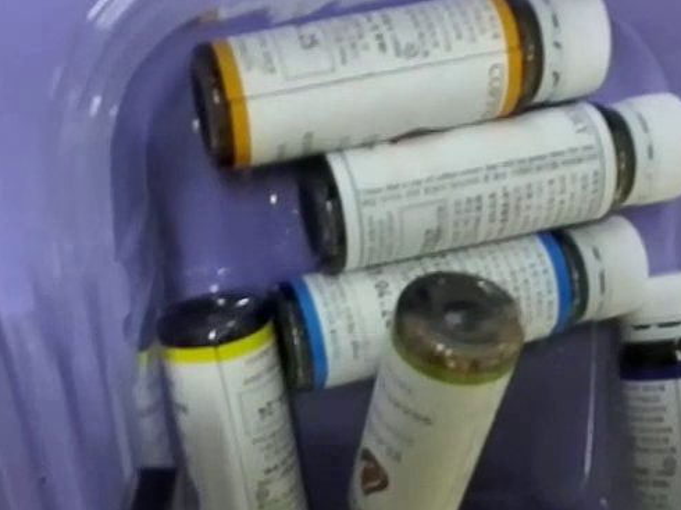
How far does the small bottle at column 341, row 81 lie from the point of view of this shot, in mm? 187 mm, roughly.
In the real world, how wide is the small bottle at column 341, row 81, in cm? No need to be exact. Roughly 2 cm.
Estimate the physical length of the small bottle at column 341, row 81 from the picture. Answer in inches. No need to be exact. About 3 in.
